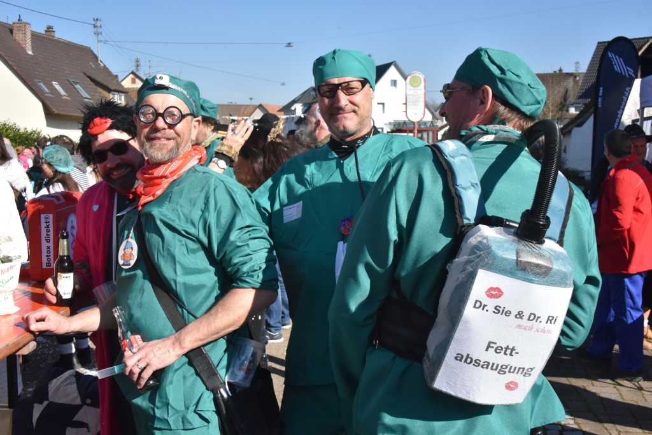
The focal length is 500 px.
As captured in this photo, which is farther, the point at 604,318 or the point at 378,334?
the point at 604,318

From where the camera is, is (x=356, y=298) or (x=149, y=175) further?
(x=149, y=175)

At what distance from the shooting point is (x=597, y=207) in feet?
16.1

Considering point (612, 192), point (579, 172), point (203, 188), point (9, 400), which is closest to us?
point (203, 188)

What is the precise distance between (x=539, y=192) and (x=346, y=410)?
118 cm

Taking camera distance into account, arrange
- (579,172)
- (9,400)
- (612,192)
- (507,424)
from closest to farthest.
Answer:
(507,424) < (9,400) < (612,192) < (579,172)

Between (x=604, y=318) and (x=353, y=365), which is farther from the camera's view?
(x=604, y=318)

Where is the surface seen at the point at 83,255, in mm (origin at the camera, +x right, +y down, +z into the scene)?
(-1347, 208, 2748)

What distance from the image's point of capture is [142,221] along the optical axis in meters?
1.97

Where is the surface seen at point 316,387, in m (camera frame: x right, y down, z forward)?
(-0.04, 0.71, 2.06)

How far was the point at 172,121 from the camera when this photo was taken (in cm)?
211

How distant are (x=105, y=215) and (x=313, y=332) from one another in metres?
1.21

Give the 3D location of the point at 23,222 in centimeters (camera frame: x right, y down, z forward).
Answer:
(-329, 6, 539)

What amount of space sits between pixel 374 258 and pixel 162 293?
3.03ft

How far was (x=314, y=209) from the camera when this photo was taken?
217cm

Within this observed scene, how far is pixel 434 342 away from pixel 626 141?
4.14 metres

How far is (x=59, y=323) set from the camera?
7.19 feet

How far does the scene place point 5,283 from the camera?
7.59ft

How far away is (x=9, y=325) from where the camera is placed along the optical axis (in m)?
2.22

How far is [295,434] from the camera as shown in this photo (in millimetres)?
2061

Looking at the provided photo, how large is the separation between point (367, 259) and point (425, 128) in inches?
1525

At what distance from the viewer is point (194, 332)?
185 cm

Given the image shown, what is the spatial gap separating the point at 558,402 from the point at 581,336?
0.76ft
